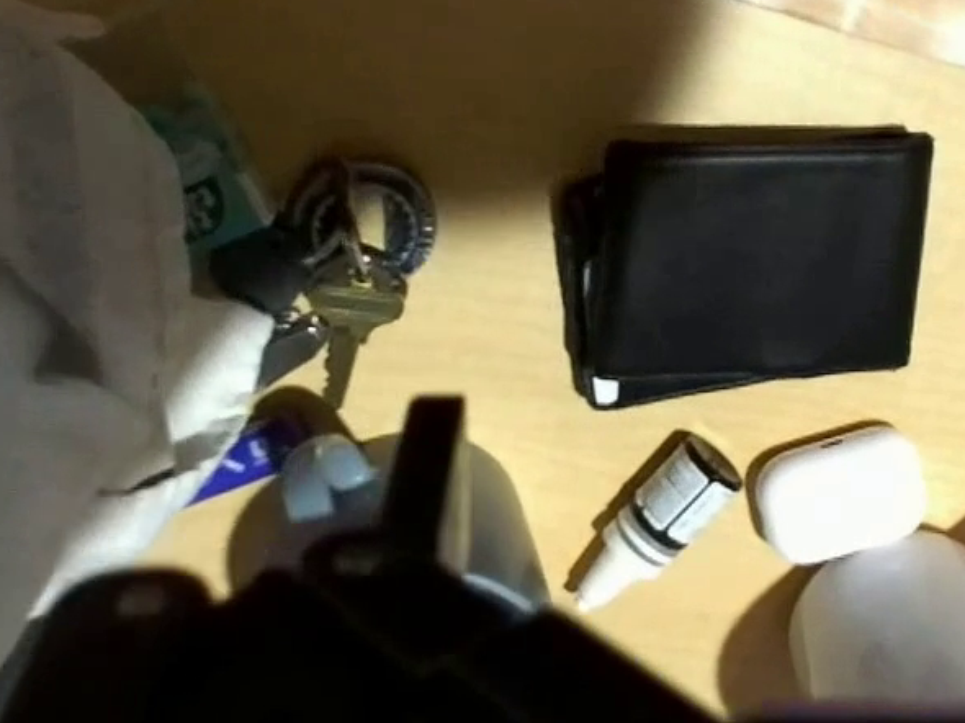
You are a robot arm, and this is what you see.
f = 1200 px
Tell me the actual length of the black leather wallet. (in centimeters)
11.7
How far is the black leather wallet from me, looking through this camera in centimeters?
37.8
